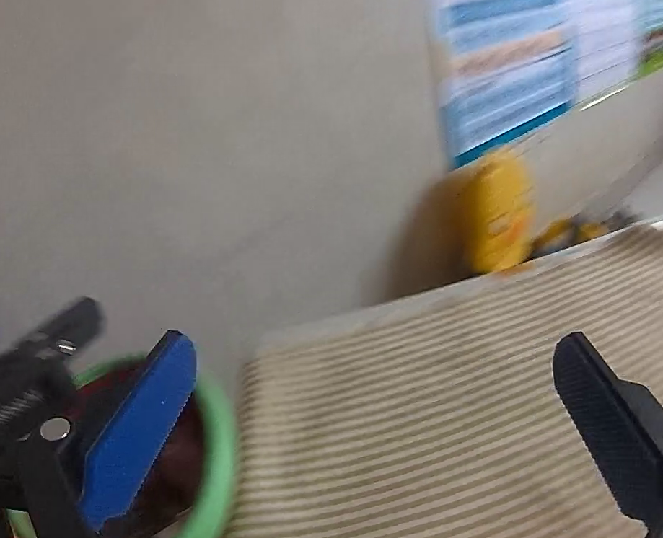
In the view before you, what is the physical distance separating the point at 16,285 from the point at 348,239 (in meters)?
0.496

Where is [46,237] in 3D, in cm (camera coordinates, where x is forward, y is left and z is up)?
(45.9, 34.8, 2.6)

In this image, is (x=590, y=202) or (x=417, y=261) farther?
(x=590, y=202)

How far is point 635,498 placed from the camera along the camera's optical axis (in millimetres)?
62

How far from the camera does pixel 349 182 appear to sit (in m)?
0.647

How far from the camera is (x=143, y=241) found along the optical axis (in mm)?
529

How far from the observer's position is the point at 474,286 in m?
0.437

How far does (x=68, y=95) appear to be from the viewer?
0.400m

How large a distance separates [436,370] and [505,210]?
1.534 ft

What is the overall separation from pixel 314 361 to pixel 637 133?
4.192 ft

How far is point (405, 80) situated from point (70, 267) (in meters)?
0.537

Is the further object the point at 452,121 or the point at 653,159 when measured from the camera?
the point at 653,159

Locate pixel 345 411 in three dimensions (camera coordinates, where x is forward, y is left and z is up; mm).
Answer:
(359, -10, -119)

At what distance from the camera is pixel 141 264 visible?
542 millimetres

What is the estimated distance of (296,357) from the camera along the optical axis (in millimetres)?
417

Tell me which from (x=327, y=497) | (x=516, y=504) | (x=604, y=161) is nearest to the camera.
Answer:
(x=516, y=504)

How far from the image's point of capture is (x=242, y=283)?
25.06 inches

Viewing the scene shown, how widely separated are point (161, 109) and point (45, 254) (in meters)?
0.229

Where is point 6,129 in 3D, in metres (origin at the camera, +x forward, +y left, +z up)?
(0.378, 0.367, 0.138)

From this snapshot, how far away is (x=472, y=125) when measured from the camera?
0.721 meters

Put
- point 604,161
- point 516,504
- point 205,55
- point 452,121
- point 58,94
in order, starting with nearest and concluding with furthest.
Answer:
point 516,504, point 58,94, point 205,55, point 452,121, point 604,161

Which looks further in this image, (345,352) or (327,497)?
(345,352)

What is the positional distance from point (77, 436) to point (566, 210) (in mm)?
1168
